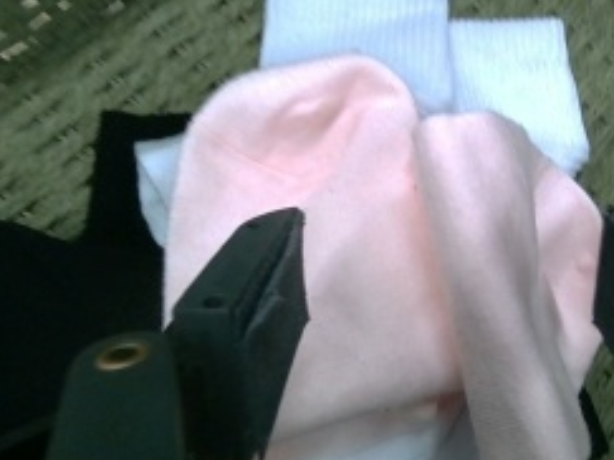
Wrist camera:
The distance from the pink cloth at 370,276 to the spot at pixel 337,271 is 0.4 inches.
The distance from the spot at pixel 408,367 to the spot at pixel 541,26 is 6.0 inches.
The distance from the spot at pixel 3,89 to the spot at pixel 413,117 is 6.0 inches.
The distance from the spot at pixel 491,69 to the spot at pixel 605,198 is 2.6 inches.
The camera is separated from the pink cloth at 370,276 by 4.9 inches.
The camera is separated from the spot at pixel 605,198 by 7.6 inches.
